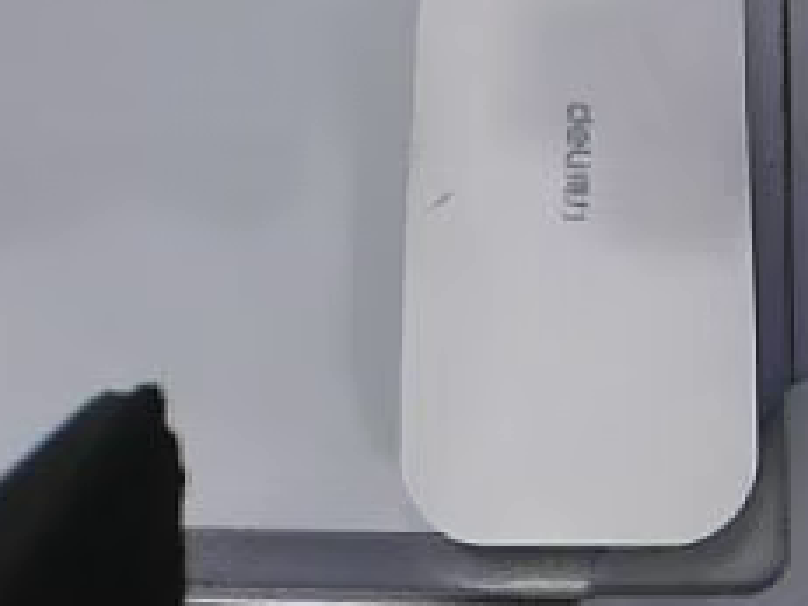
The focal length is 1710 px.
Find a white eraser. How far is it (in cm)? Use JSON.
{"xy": [575, 299], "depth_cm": 30.8}
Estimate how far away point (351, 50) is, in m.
0.350
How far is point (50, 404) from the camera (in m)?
0.322
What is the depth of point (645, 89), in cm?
32.5
